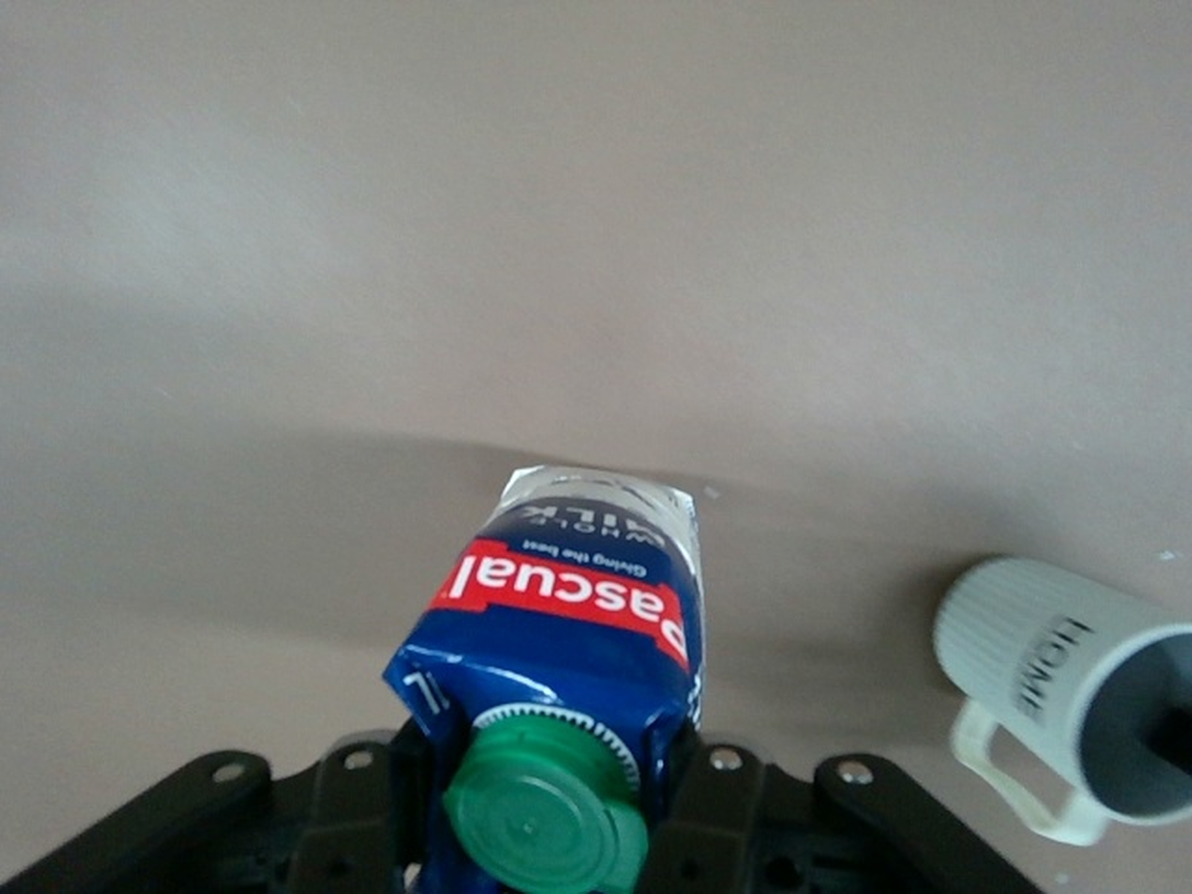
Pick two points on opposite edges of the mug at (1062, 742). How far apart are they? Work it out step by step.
True size ≈ 13.0 cm
Opposite edges: (1062, 568), (1062, 840)
Size in pixels = 840 - 568 = 272 px
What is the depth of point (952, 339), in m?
0.343
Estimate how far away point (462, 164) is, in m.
0.318
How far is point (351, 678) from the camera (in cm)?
35.4
